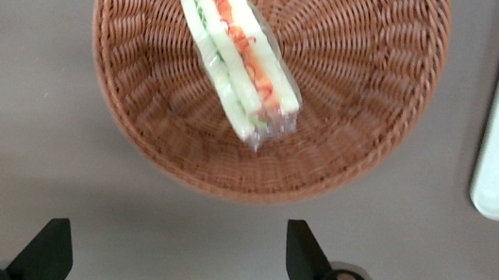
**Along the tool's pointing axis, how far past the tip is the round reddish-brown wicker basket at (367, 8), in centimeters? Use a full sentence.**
Moving straight along its axis, the tool tip reaches the level of the round reddish-brown wicker basket after 18.3 centimetres.

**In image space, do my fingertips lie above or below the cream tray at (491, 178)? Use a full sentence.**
The fingertips appear below the cream tray at (491, 178) in the image.

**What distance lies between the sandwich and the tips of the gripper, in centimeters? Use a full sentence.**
The sandwich is located 13.6 centimetres from the end effector's fingertips.

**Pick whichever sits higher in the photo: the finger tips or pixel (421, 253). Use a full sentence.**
In the photo, the finger tips appear higher than pixel (421, 253).

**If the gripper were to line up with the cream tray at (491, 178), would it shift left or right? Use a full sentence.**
For alignment with the cream tray, the direction of travel is right.

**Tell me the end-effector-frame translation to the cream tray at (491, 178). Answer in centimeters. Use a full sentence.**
Go 31.7 centimetres to the right, 6.1 centimetres down and 21.8 centimetres forward.

